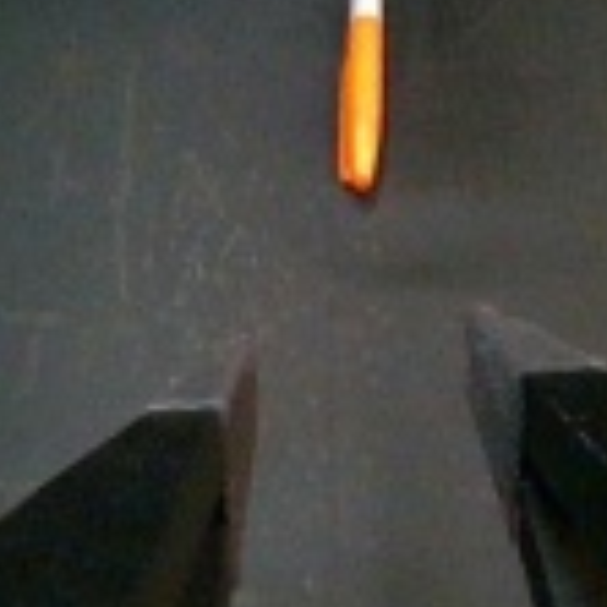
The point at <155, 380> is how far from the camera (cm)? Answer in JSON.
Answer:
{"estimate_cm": 26.8}
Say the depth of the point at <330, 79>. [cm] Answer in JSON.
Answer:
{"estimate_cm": 30.5}
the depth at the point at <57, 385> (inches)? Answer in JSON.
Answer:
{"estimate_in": 10.5}
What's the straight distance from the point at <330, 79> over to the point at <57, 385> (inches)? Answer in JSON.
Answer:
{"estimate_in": 4.8}
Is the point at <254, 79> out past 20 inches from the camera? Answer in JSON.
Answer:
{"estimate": false}
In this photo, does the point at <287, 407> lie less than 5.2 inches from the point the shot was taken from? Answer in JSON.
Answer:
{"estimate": false}
